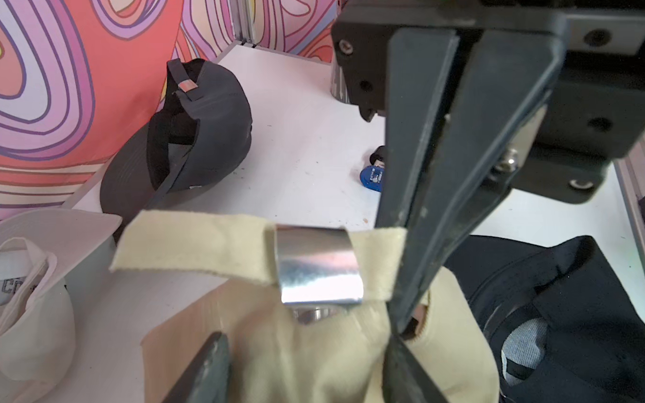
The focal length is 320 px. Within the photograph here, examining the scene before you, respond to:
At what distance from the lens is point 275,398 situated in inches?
3.62

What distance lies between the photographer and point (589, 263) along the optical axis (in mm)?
305

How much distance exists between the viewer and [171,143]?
18.40 inches

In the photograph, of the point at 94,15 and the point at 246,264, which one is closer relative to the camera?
the point at 246,264

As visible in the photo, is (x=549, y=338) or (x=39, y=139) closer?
(x=549, y=338)

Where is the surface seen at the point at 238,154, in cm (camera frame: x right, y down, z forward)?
(-10.8, -5.7, 39.8)

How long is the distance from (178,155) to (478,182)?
0.46 m

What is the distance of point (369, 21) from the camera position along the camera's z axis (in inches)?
4.13

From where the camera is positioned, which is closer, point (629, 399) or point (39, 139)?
point (629, 399)

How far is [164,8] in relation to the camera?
1.673 feet

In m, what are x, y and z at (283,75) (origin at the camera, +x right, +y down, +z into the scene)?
(-0.080, -0.240, 0.621)

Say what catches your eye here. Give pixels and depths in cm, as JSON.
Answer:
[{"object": "buckle", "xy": [317, 269], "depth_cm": 8.1}]

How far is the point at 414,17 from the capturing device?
0.332 ft

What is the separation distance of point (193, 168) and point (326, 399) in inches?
12.03

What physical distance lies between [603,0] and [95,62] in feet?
1.79

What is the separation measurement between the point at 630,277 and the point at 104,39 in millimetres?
743

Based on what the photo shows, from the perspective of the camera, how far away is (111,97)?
468 millimetres

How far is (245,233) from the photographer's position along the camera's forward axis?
84mm
